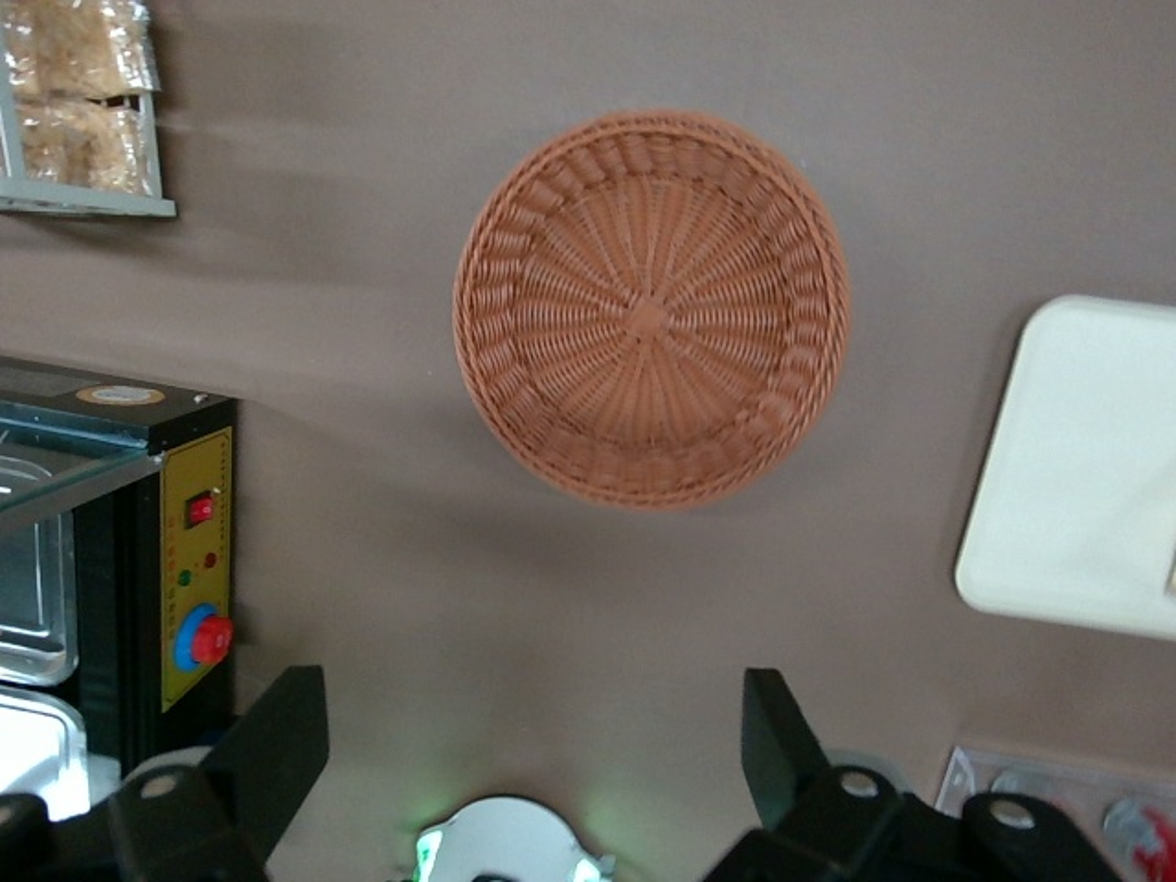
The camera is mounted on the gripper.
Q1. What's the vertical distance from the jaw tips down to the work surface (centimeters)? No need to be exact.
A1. The drop is 45 centimeters.

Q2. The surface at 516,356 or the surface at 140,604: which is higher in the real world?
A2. The surface at 140,604 is higher.

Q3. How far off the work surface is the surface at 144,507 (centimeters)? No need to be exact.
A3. Its height is 12 centimeters.

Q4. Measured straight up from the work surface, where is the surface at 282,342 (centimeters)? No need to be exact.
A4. Its height is 0 centimeters.

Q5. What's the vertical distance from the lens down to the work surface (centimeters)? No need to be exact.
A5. The camera is at 59 centimeters.

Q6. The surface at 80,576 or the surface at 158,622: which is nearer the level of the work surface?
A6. It's the surface at 158,622.

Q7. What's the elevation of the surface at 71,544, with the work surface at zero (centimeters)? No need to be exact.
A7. It's 13 centimeters up.

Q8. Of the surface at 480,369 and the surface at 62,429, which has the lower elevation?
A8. It's the surface at 480,369.

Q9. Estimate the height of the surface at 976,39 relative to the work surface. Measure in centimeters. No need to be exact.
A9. It's 0 centimeters up.

